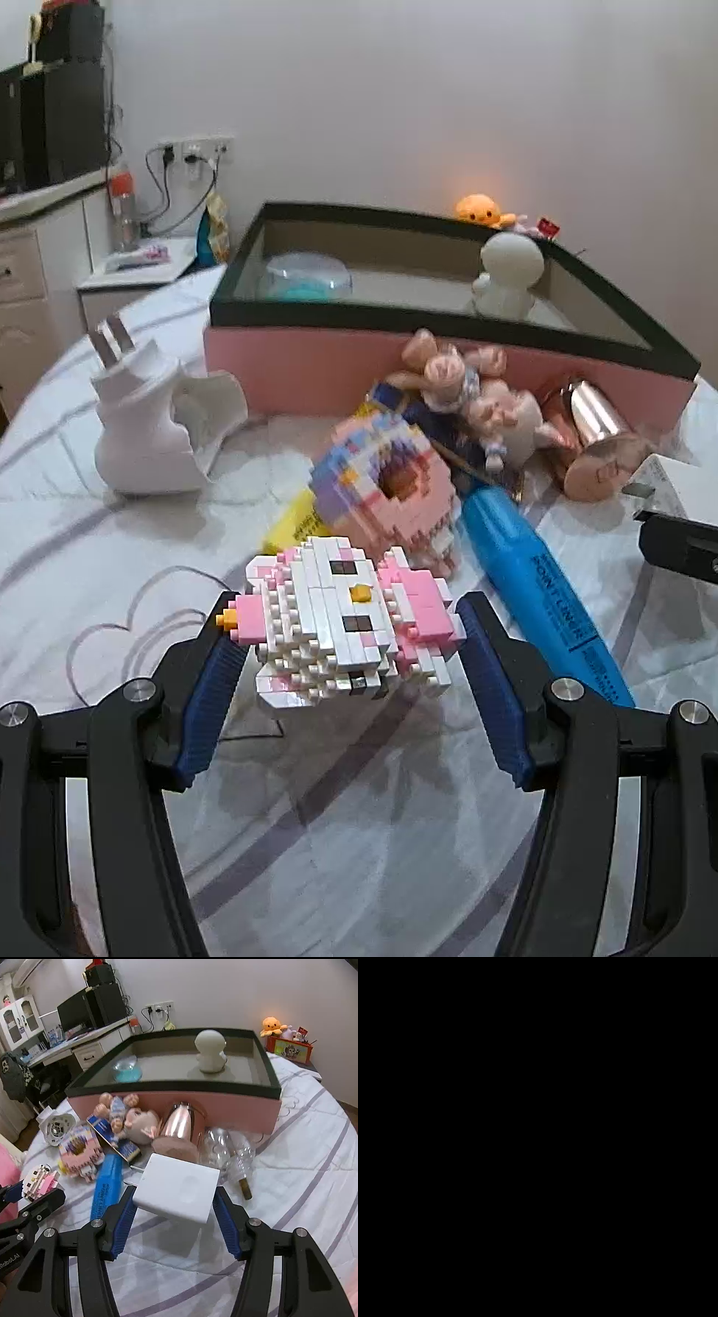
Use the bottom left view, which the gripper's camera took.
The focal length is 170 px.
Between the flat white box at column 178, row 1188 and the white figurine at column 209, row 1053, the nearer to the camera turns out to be the flat white box.
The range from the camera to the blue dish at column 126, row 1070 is 11.2 in.
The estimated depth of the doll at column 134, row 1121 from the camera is 6.8 in.
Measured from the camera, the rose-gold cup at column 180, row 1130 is 5.8 in away.
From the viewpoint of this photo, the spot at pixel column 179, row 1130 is 5.8 in away.
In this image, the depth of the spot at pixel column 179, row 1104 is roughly 6.7 in.
